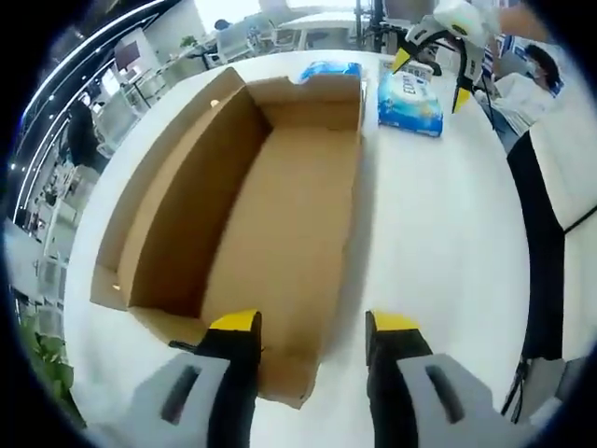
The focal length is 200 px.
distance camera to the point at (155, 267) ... 0.128 meters.
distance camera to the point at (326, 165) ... 0.230 meters.
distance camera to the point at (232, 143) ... 0.208 meters.
